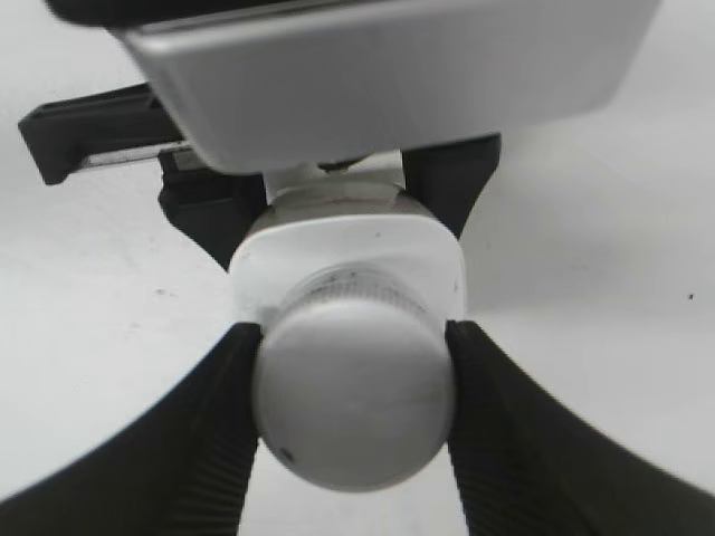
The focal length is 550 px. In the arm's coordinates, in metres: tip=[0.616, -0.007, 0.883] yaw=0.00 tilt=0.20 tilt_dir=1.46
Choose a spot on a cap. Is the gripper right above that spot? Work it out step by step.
Cap: pixel (354, 404)
Going straight down, the gripper lands at: (354, 362)
Offset right in the picture: about -0.001 m
Offset up in the picture: about 0.003 m
Picture right, in the arm's axes = (cos(yaw), sin(yaw)) = (cos(0.00), sin(0.00)) = (1.000, 0.000)
Picture up, in the arm's axes = (-sin(yaw), cos(yaw)) = (0.000, 1.000)
Move = offset right * picture right + offset up * picture up = -0.001 * (1.000, 0.000) + 0.003 * (0.000, 1.000) = (-0.001, 0.003) m
Target = tip + move = (0.616, -0.007) + (-0.001, 0.003) = (0.615, -0.004) m
Length of the move = sqrt((-0.001)^2 + 0.003^2) = 0.003 m
Lined up (within 0.02 m)? 0.003 < 0.02, so yes
